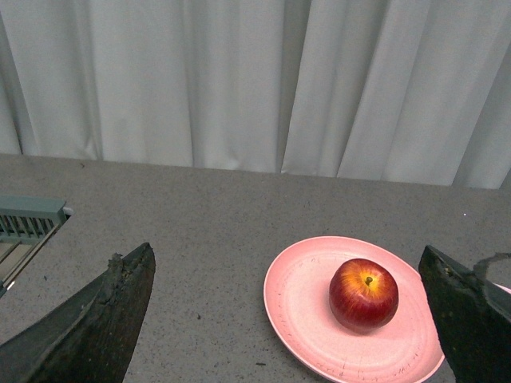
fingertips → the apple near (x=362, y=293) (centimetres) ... 29.4
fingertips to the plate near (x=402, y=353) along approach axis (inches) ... 5.8
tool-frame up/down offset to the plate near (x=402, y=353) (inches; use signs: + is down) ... 10.9
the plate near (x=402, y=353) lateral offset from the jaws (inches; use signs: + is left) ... -6.4
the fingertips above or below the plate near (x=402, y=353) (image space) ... above
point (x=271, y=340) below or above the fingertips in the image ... below
